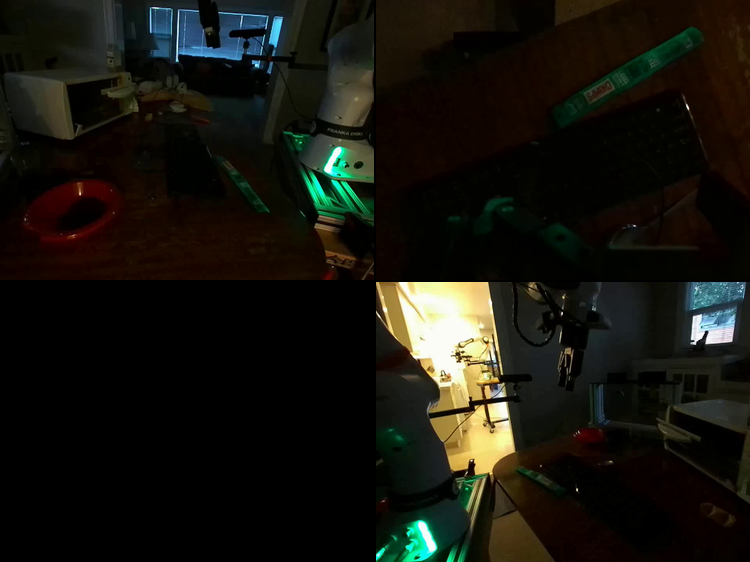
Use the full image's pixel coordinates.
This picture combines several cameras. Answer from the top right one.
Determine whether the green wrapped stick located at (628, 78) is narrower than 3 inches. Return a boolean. true
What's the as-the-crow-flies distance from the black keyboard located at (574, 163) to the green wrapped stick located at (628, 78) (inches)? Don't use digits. six inches
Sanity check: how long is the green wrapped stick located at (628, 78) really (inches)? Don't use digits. ten inches
